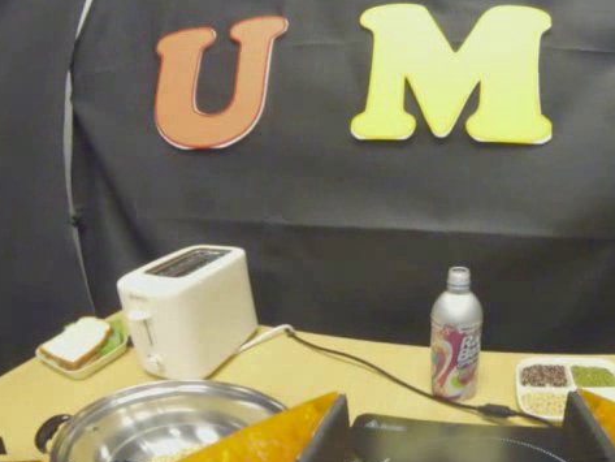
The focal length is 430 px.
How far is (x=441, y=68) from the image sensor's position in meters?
0.68

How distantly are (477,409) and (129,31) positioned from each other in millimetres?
1202

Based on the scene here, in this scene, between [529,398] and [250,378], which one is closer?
[529,398]

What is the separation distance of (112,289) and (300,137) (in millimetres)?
710

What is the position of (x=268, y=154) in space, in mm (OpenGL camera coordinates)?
(-85, 171, -837)

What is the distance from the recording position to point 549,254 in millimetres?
652

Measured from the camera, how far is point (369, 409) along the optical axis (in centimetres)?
50.4

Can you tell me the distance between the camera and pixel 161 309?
1.785 ft

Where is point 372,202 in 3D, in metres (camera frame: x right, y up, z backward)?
(0.120, 0.060, -0.774)

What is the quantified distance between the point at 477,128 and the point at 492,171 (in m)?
0.09

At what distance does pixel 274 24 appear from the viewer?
775 millimetres

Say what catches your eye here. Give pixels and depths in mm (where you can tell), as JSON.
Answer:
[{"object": "drink bottle", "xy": [454, 350], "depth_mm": 478}, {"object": "pot", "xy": [156, 419], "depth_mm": 407}, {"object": "cord", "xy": [356, 362]}]

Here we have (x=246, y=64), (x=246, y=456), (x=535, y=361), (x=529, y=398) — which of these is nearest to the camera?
(x=246, y=456)

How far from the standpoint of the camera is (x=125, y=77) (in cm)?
94.0

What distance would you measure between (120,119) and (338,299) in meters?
0.74

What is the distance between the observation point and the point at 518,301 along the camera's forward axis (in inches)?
27.24

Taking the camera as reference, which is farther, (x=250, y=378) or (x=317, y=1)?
(x=317, y=1)

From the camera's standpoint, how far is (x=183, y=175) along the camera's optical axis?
0.92 meters
